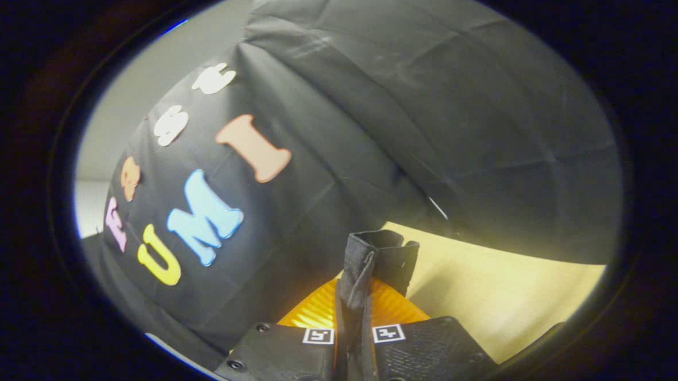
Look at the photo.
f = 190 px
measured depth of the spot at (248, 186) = 60.2cm
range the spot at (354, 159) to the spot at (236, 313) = 92.3cm
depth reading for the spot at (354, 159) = 67.2cm
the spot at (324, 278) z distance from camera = 63.3cm
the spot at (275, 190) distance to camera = 62.9cm
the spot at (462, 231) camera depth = 63.9cm
